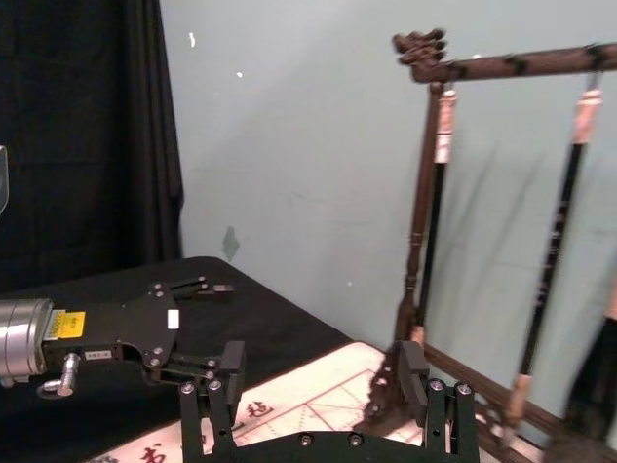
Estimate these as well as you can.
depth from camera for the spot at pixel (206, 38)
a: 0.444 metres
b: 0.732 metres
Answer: b
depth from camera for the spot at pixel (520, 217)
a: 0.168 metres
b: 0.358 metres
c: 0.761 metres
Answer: b
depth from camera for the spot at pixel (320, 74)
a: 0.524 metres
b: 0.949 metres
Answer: a
